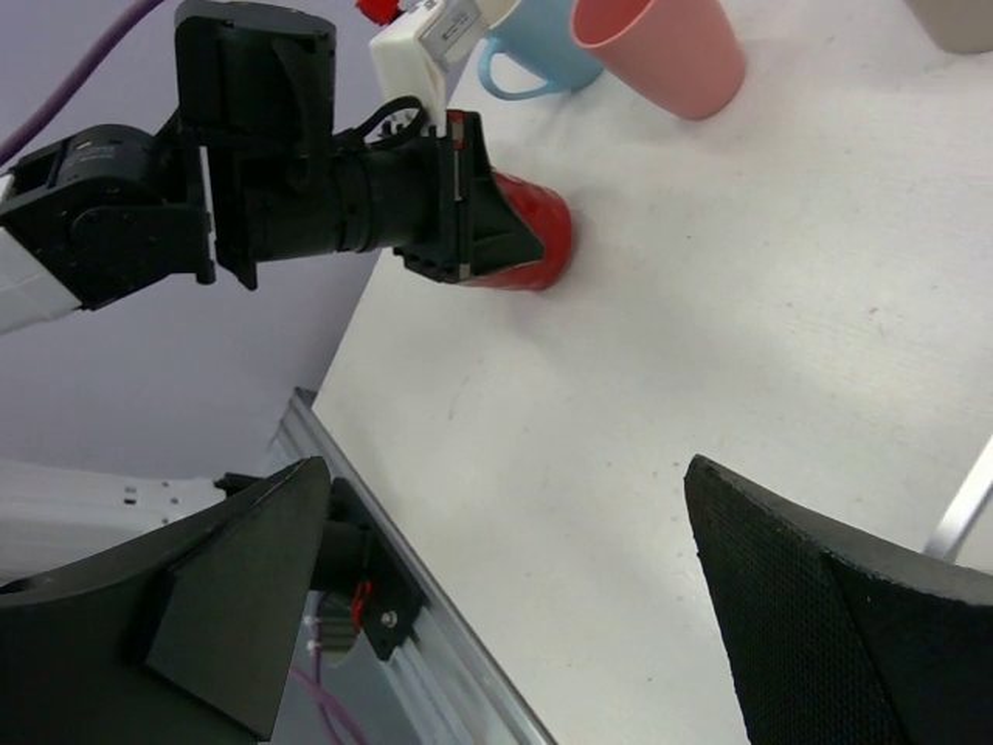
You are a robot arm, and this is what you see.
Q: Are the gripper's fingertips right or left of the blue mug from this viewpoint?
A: Left.
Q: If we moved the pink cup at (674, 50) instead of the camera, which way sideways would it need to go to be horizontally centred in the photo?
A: Left.
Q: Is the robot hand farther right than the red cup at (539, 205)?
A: Nope.
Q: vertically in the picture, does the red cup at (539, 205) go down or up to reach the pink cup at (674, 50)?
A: Up.
